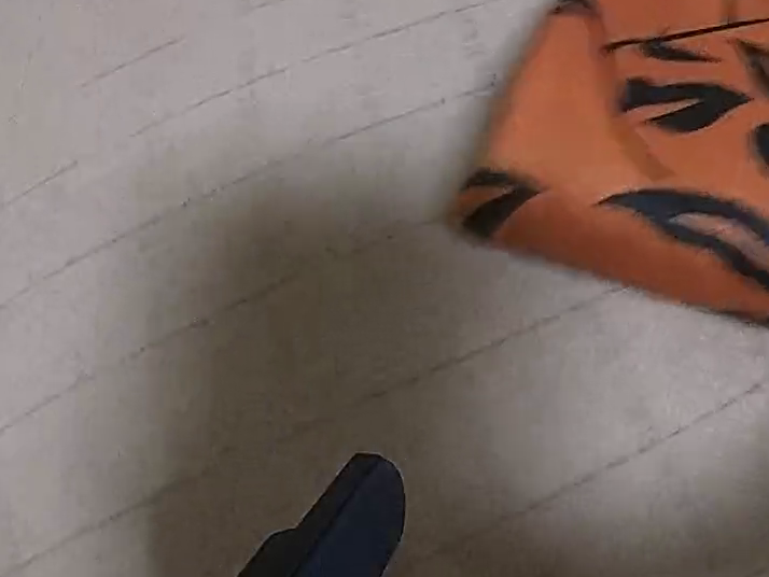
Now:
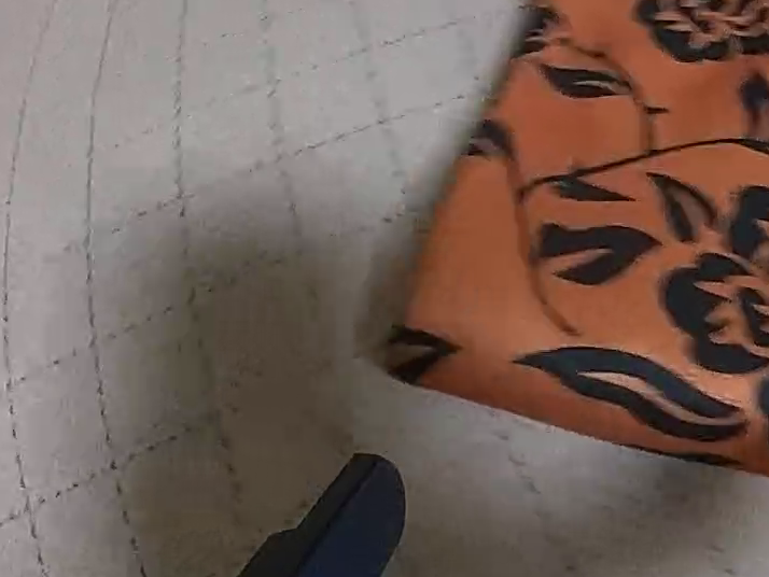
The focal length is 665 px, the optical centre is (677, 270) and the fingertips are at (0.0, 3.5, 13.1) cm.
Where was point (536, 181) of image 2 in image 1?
[621, 42]
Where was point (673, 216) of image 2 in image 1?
[760, 78]
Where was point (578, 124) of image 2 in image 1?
out of view
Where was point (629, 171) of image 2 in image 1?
[713, 38]
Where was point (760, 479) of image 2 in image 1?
out of view
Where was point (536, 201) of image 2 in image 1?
[621, 59]
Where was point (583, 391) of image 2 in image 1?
[672, 236]
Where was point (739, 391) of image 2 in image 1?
out of view
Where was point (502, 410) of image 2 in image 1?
[582, 271]
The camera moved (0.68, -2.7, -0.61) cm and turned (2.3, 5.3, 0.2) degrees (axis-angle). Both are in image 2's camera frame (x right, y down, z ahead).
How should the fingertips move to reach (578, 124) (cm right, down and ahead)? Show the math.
Match in image 1: out of view, so can't triangulate
Depth by eye ≈ 17.3 cm
Right of the camera = (x - centre x) × depth / focal length = (578 - 677) × 17.3 / 665 = -2.6 cm
Down from the camera = (y - centre y) × depth / focal length = (124 - 270) × 17.3 / 665 = -3.8 cm
Offset = (right, down, depth) - fingertips = (-2.6, -3.8, 17.3) - (0.0, 3.5, 13.1) = (-2.6, -7.3, 4.2) cm
Between the fingers? no
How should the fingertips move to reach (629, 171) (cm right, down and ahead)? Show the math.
Match in image 1: (713, 38)
Lens distortion: too large to triangulate
Depth by eye ≈ 16.7 cm
Right of the camera = (x - centre x) × depth / focal length = (629 - 677) × 16.7 / 665 = -1.2 cm
Down from the camera = (y - centre y) × depth / focal length = (171 - 270) × 16.7 / 665 = -2.5 cm
Offset = (right, down, depth) - fingertips = (-1.2, -2.5, 16.7) - (0.0, 3.5, 13.1) = (-1.2, -6.0, 3.6) cm
Between the fingers? no
